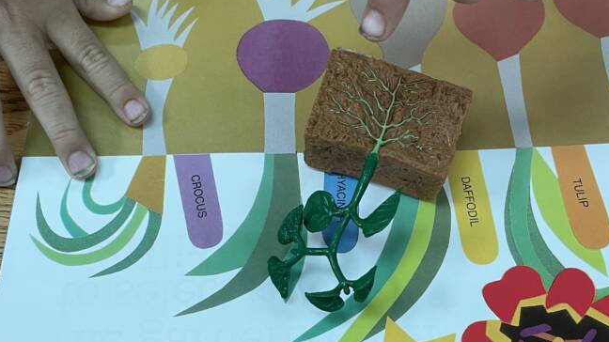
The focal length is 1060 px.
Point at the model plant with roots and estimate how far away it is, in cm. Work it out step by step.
Pixel: (320, 210)
Edge pixels: (306, 297), (398, 75)
Span in pixels = √((398 - 306)² + (297 - 75)²) = 240 px
Physical span ≈ 8.2 cm
Distance from the camera = focal length × physical span / span in pixels = 1060 × 8.2 / 240 = 36.2 cm
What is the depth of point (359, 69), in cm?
36.9
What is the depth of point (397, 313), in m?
0.351
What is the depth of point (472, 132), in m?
0.388
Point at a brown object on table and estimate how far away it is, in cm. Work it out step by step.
Pixel: (382, 106)
Edge pixels: (316, 102), (457, 145)
Span in pixels = √((457 - 316)² + (145 - 102)²) = 147 px
Physical span ≈ 5.1 cm
Distance from the camera = focal length × physical span / span in pixels = 1060 × 5.1 / 147 = 36.8 cm
